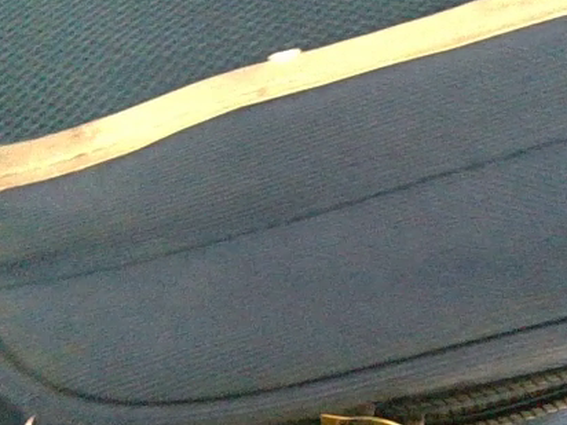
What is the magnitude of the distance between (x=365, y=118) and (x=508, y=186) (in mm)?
22

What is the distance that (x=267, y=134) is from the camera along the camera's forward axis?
80 mm

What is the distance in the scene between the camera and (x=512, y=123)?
0.242 ft

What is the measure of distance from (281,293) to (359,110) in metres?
0.029

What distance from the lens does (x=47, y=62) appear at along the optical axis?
0.091 m

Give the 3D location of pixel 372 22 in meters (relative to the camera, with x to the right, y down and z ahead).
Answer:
(0.013, -0.027, 0.080)

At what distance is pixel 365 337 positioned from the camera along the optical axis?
76 millimetres

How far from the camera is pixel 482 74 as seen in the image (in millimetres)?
76

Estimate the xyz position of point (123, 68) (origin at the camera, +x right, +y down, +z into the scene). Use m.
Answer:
(-0.025, -0.022, 0.088)

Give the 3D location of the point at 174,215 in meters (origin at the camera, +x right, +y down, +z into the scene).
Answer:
(-0.016, 0.001, 0.083)

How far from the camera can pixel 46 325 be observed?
0.285 feet

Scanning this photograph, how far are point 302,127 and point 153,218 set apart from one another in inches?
1.04

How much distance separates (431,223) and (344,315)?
0.059ft

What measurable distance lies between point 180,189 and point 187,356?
25mm

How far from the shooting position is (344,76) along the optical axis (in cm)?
7.9

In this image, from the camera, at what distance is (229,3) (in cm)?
8.5

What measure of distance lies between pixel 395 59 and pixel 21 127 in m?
0.060

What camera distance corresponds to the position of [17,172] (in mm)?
90
